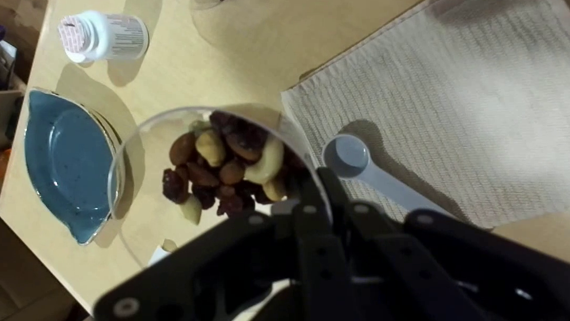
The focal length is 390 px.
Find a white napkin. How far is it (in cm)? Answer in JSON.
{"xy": [457, 84], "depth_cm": 30.9}
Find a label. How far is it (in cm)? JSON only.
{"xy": [127, 35], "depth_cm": 42.1}
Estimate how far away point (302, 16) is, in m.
0.365
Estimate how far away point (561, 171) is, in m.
0.291
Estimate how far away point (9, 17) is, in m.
1.712
